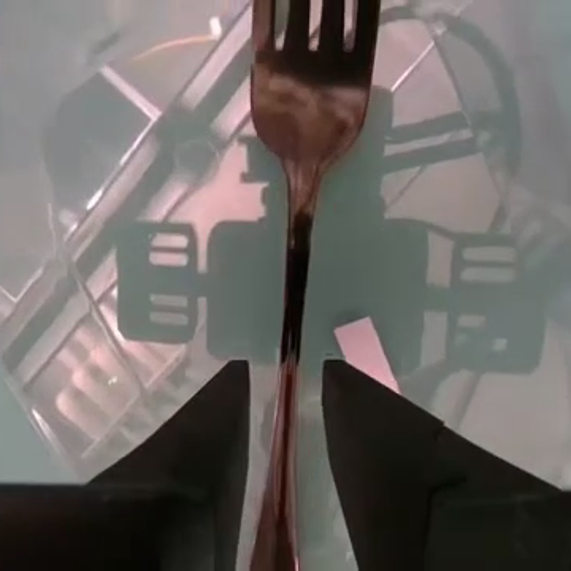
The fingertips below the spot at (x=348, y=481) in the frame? No.
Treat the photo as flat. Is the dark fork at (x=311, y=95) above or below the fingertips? In the photo, the dark fork at (x=311, y=95) is above the fingertips.
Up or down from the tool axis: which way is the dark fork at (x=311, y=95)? You'd move up.
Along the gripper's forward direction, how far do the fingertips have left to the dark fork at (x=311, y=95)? 18 millimetres along the approach axis.
